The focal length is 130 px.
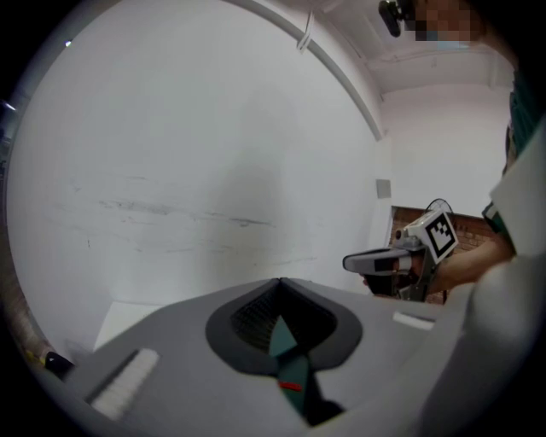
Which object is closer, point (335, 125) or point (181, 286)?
point (181, 286)

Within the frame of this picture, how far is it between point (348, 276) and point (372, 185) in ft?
2.92

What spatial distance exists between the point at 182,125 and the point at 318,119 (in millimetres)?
574

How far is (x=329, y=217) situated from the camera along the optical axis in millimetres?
653

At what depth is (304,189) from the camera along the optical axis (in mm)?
514

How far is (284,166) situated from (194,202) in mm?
314

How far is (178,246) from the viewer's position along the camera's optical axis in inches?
11.23

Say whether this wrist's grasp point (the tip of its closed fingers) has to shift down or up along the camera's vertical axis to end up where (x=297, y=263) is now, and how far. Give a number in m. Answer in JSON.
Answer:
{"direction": "down", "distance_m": 0.152}

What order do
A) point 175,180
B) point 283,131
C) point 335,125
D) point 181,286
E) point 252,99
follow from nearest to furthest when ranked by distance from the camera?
point 175,180 → point 181,286 → point 252,99 → point 283,131 → point 335,125

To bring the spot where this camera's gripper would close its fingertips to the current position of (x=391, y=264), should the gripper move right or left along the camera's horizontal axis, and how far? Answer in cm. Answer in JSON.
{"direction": "right", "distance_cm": 16.1}

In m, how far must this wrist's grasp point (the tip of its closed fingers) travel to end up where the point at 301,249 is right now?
0.47

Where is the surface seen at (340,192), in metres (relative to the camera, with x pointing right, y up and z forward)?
(0.384, 0.147, 0.693)

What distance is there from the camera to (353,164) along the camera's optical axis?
76.4 cm

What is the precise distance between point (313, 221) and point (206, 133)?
1.714 feet

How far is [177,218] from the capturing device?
0.907 ft

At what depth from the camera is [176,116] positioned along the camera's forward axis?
0.23m

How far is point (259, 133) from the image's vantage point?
36.7 centimetres

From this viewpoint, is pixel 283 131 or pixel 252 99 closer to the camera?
pixel 252 99

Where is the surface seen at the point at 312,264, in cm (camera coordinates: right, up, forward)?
(19.5, -24.0, 62.7)

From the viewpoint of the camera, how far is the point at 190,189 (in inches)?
11.28

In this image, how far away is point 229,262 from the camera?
37.4 cm

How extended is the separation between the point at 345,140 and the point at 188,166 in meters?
0.86

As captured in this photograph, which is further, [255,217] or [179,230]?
[255,217]

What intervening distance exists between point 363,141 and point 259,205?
111.1cm

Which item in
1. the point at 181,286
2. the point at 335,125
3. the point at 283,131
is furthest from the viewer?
the point at 335,125

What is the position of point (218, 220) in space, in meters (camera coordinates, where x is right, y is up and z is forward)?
(-0.154, -0.008, 0.340)

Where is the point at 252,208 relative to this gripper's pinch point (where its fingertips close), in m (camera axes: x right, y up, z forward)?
(-0.078, 0.081, 0.283)
